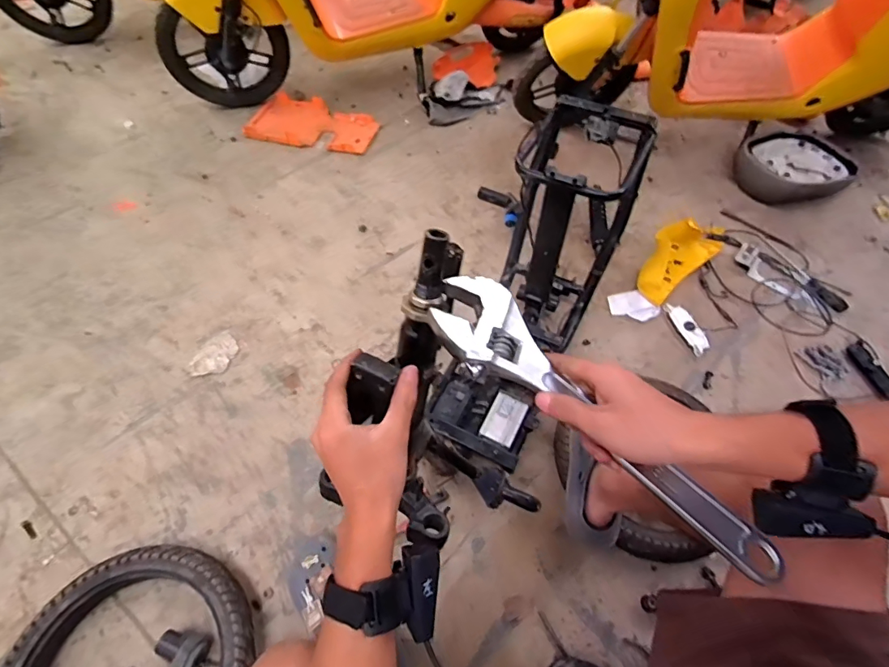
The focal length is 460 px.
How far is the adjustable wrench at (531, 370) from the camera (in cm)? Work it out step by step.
Edge pixels: (431, 307), (784, 573)
Actual span parallel to the image plane: about 38.0 cm
Span in pixels = sqrt((784 - 431)^2 + (573 - 307)^2) = 442 px
Distance = focal length * actual span / span in pixels = 460 * 38.0 / 442 = 39.5 cm
